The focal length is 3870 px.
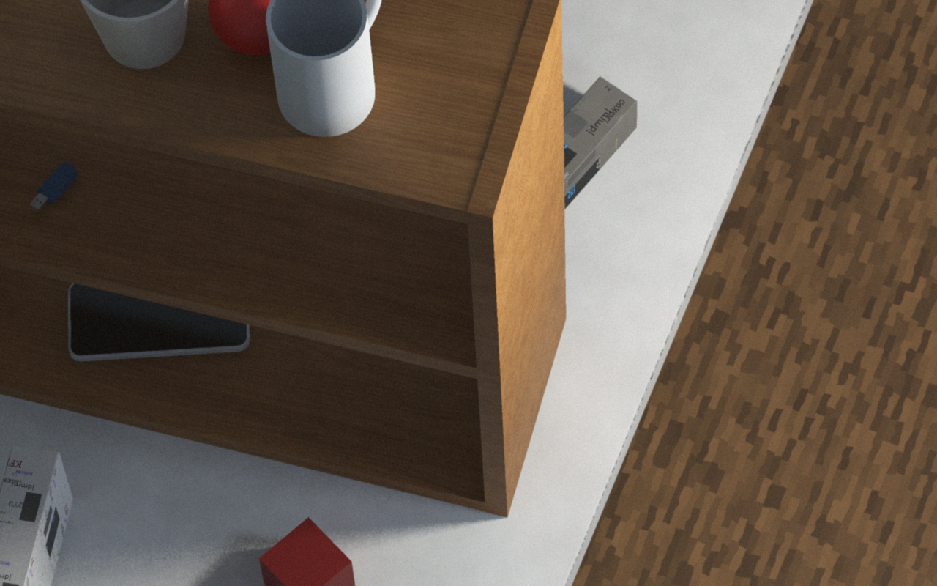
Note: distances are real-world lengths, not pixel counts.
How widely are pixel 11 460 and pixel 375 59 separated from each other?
1.684 feet

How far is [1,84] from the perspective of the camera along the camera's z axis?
8.585 ft

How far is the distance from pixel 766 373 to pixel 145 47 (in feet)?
4.830

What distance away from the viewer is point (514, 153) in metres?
2.592

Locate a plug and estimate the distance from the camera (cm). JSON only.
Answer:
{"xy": [54, 186], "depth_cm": 284.1}

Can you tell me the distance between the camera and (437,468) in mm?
3003

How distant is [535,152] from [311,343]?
0.427m

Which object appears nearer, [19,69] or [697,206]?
[19,69]

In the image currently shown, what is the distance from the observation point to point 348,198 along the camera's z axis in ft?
9.321

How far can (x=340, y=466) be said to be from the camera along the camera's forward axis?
3.005 metres

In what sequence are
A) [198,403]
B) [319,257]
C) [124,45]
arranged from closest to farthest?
1. [124,45]
2. [319,257]
3. [198,403]

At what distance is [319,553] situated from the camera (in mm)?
2938

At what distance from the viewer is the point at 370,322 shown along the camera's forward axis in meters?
2.794

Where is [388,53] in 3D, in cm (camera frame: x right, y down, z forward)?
(-5.4, -16.2, 261.9)

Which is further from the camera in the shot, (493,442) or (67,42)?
(493,442)

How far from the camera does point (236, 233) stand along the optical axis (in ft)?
9.287

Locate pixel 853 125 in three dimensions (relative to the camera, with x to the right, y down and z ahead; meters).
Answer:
(0.404, -0.176, 4.067)

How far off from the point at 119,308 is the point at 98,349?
3.9cm
